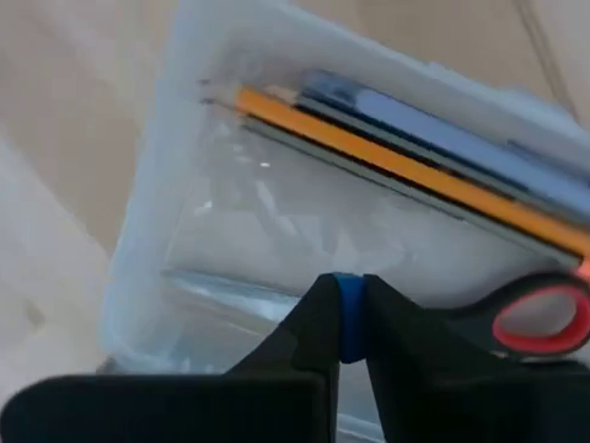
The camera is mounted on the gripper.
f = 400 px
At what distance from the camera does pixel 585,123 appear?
around 146mm

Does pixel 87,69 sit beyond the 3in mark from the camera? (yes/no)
yes

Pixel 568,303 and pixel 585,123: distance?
around 75mm

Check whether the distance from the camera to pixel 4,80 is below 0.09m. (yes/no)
no

